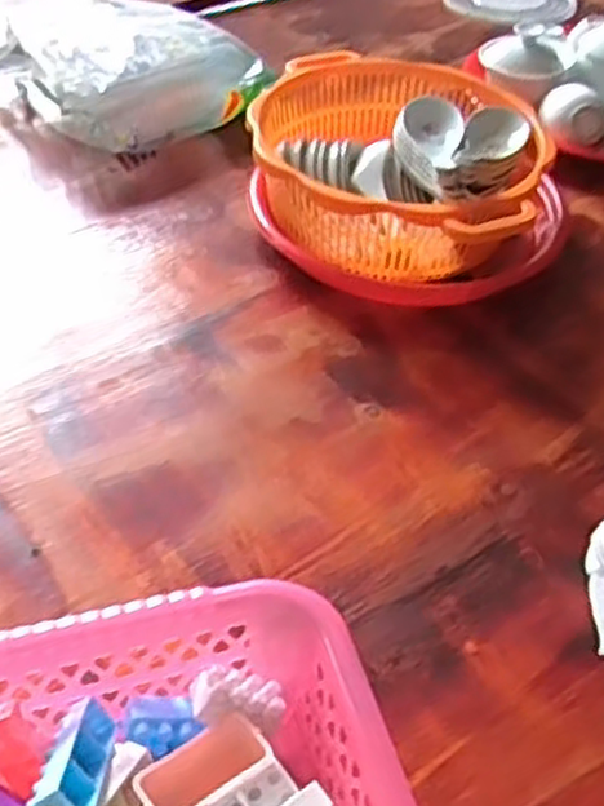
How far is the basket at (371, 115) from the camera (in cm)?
73.0
